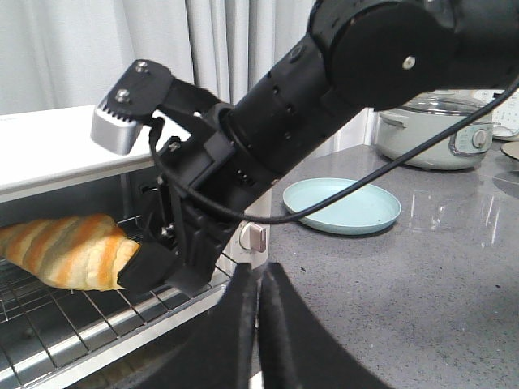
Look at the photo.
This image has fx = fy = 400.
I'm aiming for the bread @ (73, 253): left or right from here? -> Left.
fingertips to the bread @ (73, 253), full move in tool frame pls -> 15.9 cm left / 11.2 cm down / 21.0 cm forward.
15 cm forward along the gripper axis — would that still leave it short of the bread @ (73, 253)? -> Yep.
